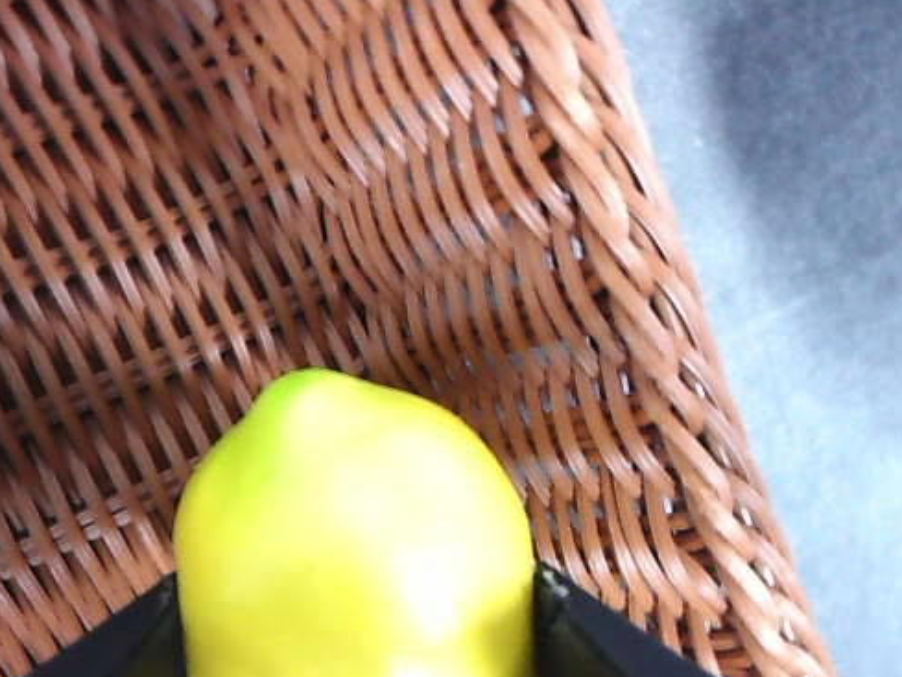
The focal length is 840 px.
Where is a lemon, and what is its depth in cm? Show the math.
Pixel: (355, 545)
Edge pixels: (185, 624), (529, 600)
Size in pixels = √((529 − 185)² + (624 − 600)²) = 345 px
Actual size ≈ 4.7 cm
Depth = focal length × actual size ÷ size in pixels = 840 × 4.7 ÷ 345 = 11.4 cm
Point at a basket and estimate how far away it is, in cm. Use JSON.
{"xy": [154, 198], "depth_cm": 15.5}
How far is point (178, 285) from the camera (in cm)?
15.9
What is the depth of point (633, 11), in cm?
18.7
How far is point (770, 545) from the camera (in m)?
0.134
